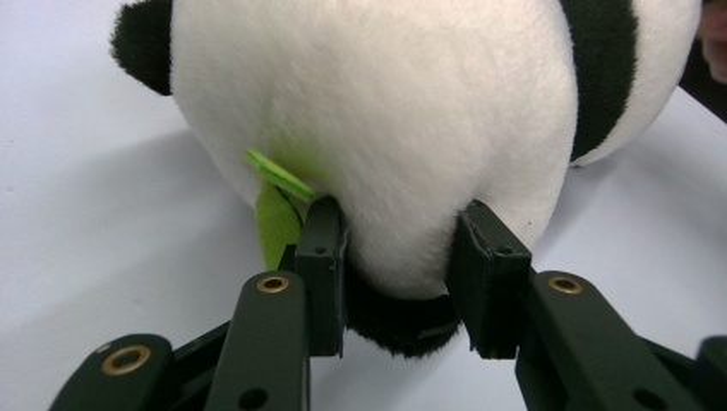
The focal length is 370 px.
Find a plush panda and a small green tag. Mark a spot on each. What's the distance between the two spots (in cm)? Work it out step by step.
Plush panda: at (426, 105), depth ≈ 9.3 cm
Small green tag: at (271, 172), depth ≈ 9.5 cm
Gap in the image plane ≈ 4.2 cm
Depth gap = 9.5 − 9.3 = 0.2 cm
Total distance = √(gap in the image plane² + depth gap²) = √(4.2² + 0.2²) = 4.2 cm
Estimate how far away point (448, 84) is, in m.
0.09
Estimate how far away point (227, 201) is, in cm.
15.4
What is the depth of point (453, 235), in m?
0.09
